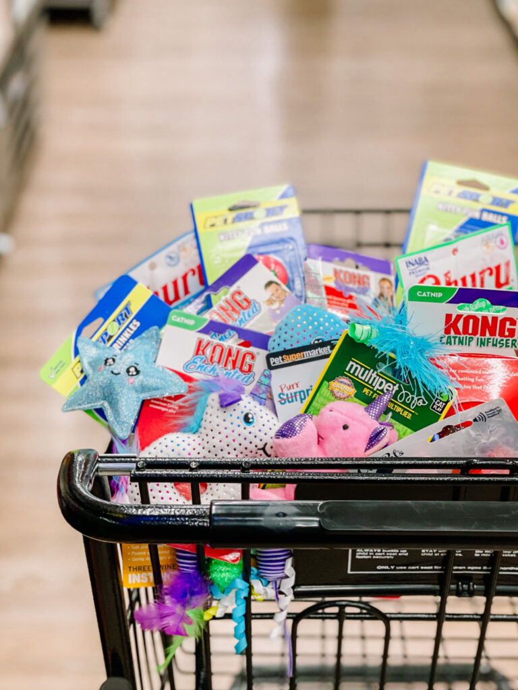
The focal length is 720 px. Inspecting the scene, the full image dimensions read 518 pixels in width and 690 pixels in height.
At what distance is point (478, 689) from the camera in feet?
3.31

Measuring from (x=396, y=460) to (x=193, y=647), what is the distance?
69cm

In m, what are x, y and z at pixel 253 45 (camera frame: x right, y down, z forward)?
(-0.02, -1.48, 3.55)

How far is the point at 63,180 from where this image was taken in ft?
8.30

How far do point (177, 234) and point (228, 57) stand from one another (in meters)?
1.55

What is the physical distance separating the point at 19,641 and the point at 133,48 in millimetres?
3000

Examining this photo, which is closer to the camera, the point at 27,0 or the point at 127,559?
the point at 127,559

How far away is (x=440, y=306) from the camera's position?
2.36 feet

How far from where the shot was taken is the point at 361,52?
3.51 meters

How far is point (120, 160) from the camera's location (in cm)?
264

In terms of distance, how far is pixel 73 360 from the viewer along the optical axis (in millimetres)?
765

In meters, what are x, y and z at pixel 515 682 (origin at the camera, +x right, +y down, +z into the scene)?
(0.36, 0.47, 1.01)

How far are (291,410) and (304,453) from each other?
0.09 metres

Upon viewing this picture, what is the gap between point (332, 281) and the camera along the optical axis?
0.89 m

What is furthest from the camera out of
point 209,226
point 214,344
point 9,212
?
point 9,212

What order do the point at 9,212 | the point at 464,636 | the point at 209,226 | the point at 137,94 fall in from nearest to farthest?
the point at 209,226, the point at 464,636, the point at 9,212, the point at 137,94

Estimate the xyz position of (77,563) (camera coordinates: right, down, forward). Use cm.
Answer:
(-35, 42, 138)

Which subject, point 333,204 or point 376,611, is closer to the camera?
point 376,611

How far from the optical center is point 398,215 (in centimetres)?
195

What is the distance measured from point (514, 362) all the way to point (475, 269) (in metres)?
0.17

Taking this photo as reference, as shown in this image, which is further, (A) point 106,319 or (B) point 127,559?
(A) point 106,319

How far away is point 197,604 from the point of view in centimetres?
62

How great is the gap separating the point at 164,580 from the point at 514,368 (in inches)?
15.1
